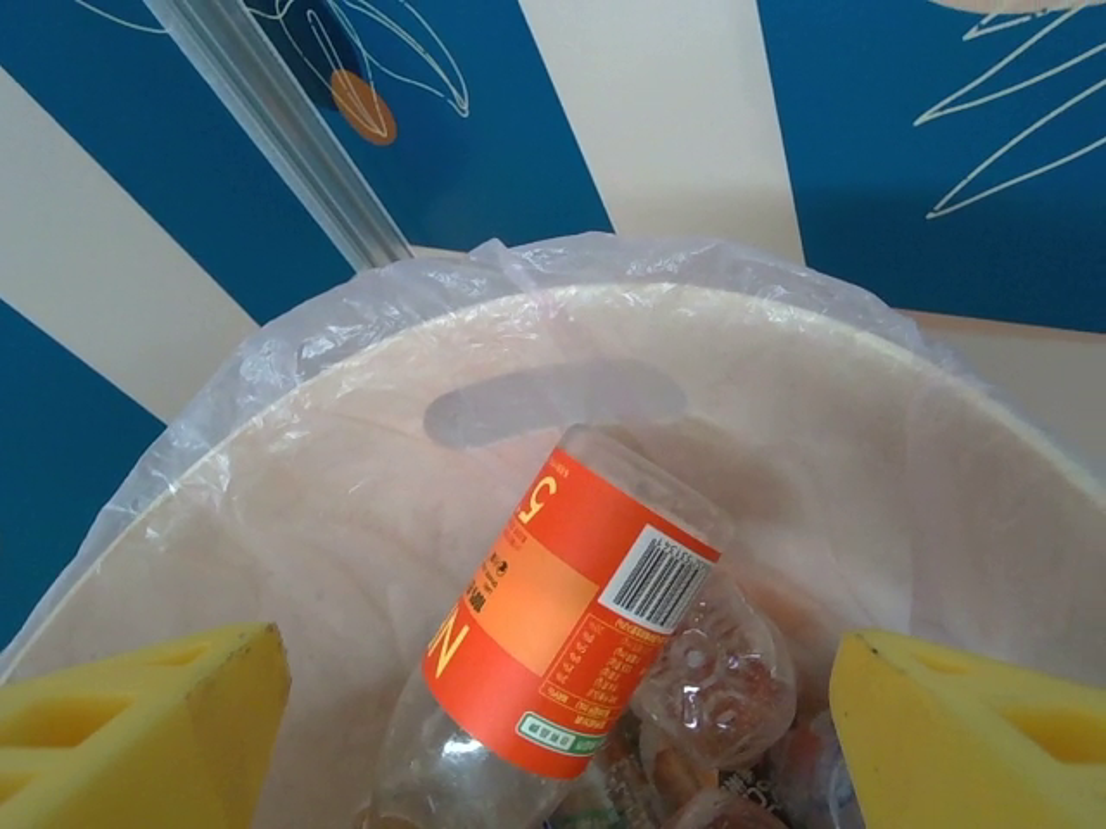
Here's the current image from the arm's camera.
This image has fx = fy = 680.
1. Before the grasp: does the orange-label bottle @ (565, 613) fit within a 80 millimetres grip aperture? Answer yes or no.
yes
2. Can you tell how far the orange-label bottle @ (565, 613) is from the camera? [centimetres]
17.8 centimetres
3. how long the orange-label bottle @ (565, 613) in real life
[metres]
0.076 metres
